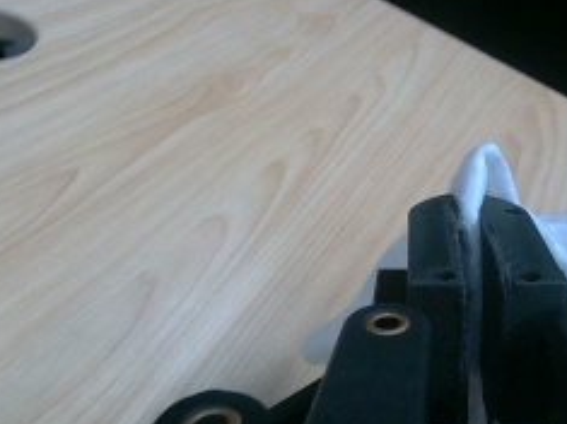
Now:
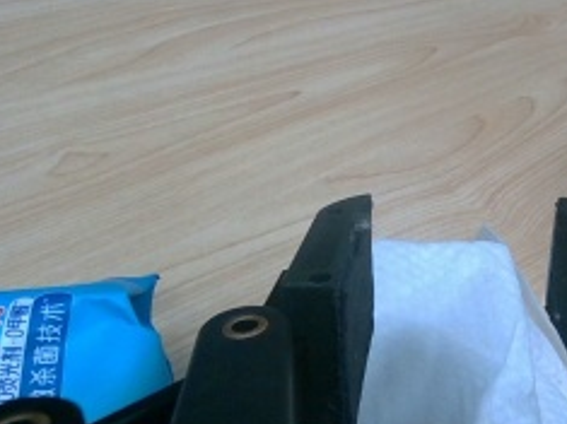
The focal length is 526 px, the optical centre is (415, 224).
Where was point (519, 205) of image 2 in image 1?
hidden
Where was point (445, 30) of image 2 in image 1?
[91, 132]
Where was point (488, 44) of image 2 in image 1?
[158, 140]
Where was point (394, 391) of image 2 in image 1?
out of view
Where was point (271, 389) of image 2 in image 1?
on the gripper
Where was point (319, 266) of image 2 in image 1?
on the gripper
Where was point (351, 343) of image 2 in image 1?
on the gripper
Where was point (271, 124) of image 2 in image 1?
out of view
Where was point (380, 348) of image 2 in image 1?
out of view
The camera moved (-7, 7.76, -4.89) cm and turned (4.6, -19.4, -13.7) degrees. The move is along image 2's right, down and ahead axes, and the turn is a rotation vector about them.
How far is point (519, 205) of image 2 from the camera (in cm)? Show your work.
Match in image 1: hidden, so can't triangulate
Depth by eye ~ 24.0 cm
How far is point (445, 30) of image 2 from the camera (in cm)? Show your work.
Match in image 1: (91, 132)
Lens distortion: small
Without the rotation = (91, 132) rotated by (-4.6, 19.4, 13.7) degrees = (323, 139)
Disparity in x = 323 - 445 = -122 px
Pixels from centre = 323 - 415 = -92 px
Depth = (focal length * move right - pixels from centre * move ahead) / disparity = (526 * (-7) - (-92) * (-4.89)) / (-122) = (-3682 - 449.88) / (-122) = -4131.88 / (-122) = 33.9 cm
